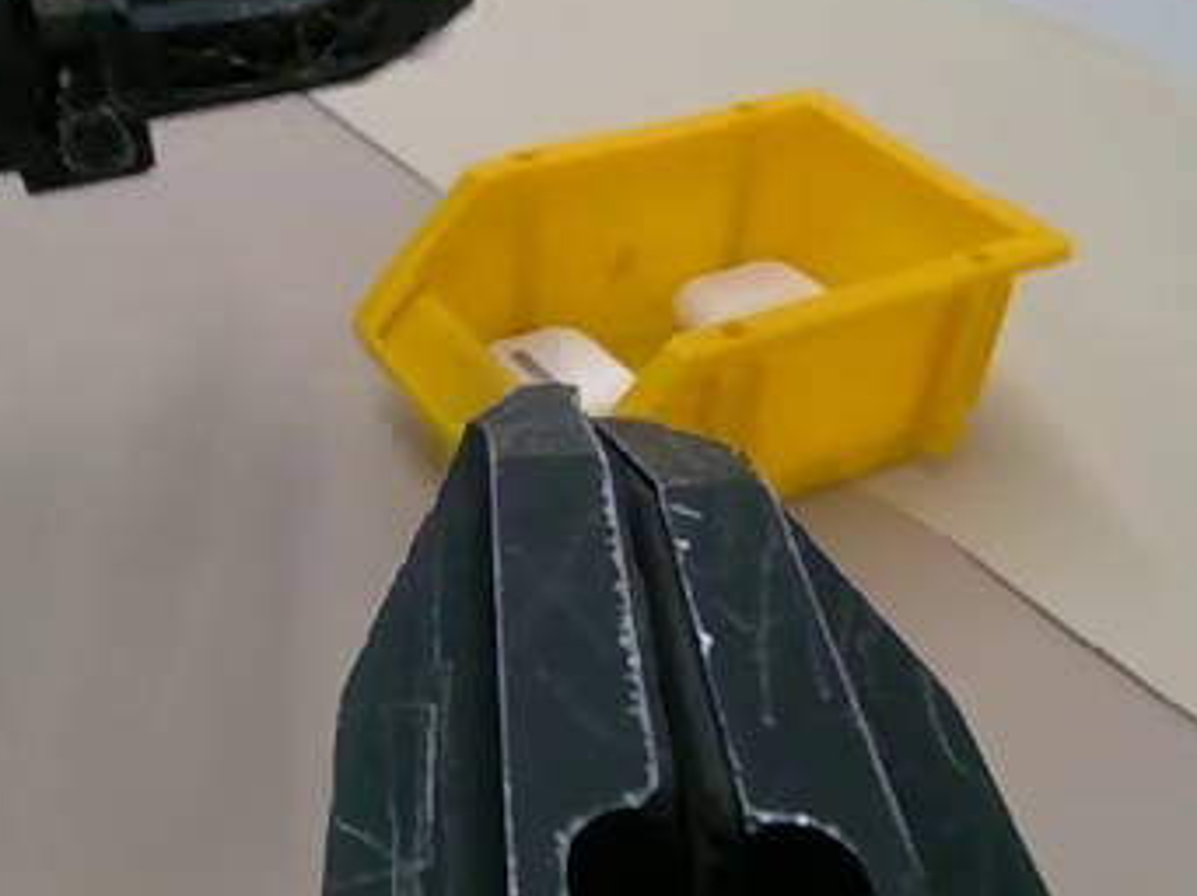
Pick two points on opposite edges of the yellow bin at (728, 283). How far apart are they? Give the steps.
True size: about 16.8 cm
Edge pixels: (414, 241), (1001, 320)
Apparent size = sqrt((1001 - 414)^2 + (320 - 241)^2) = 592 px
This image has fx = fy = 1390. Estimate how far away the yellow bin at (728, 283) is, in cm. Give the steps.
Distance from the camera = focal length * true size / apparent size = 1390 * 16.8 / 592 = 39.4 cm
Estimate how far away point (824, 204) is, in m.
0.461
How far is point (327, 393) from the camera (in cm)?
45.0
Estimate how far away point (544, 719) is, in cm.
6.1
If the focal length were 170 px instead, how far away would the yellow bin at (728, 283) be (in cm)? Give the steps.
Distance from the camera = focal length * true size / apparent size = 170 * 16.8 / 592 = 4.8 cm
